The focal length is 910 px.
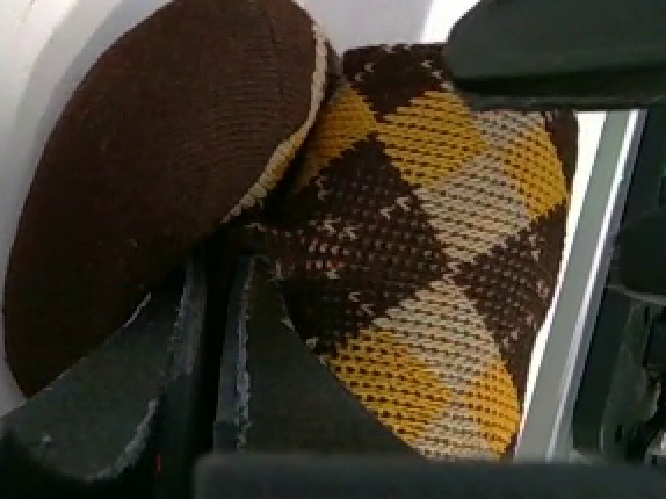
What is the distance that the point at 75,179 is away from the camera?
12.6 centimetres

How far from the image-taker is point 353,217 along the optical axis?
0.465 feet

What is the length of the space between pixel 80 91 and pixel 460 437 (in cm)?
7.7

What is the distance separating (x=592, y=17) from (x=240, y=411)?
0.067 meters

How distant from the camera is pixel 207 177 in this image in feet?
0.428

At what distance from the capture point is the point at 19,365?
129 millimetres

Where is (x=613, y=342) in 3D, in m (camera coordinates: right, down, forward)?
(0.089, 0.029, 0.300)

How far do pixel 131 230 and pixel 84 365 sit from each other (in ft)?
0.115

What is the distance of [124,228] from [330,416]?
0.054 meters

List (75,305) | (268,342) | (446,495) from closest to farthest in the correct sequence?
(446,495), (268,342), (75,305)

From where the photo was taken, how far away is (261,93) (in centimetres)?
13.6

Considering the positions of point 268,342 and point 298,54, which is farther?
point 298,54

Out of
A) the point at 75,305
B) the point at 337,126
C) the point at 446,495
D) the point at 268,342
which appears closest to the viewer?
the point at 446,495

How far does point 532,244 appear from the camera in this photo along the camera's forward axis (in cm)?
15.0

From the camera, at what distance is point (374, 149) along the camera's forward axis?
145 millimetres

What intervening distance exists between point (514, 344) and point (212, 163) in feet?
0.186

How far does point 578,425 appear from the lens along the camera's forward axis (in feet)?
0.974

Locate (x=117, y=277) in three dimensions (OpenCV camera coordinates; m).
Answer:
(-0.030, 0.004, 0.125)

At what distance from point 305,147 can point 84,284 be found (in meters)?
0.044

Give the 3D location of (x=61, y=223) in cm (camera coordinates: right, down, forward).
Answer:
(-3.8, -0.4, 12.5)

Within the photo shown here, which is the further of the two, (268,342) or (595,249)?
(595,249)

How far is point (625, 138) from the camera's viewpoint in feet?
1.016
